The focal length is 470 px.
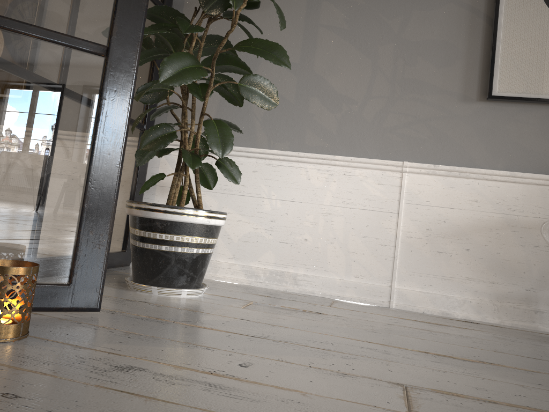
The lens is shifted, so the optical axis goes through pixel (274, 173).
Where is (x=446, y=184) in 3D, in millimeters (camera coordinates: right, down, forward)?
(706, 46, 1950)

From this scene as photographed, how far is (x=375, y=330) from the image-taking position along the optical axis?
1.43 metres

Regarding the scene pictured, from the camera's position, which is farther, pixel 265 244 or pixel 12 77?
pixel 265 244

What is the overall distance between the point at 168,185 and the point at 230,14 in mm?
860

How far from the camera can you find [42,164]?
112 centimetres

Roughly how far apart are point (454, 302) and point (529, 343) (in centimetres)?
38

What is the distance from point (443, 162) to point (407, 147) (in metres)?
0.16

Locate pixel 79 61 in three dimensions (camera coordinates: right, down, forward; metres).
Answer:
(-0.48, -0.28, 1.17)

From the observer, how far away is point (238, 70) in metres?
1.72

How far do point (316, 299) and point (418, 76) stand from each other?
3.37 ft

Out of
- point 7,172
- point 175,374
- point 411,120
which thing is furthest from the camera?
point 411,120

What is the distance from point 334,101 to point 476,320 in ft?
3.48

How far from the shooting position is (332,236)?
6.64 feet

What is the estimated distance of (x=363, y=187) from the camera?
2019 mm

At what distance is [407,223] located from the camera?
1.96 m

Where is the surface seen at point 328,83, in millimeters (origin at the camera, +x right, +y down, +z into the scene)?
(242, -401, 2109)

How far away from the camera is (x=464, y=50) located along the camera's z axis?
200cm

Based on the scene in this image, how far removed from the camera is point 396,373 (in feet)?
3.30

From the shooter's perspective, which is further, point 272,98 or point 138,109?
point 138,109

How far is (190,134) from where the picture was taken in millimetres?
1769

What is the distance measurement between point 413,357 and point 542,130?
1208mm

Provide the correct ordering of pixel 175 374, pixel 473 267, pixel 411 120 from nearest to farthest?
pixel 175 374 → pixel 473 267 → pixel 411 120

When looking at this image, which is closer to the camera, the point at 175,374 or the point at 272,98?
the point at 175,374
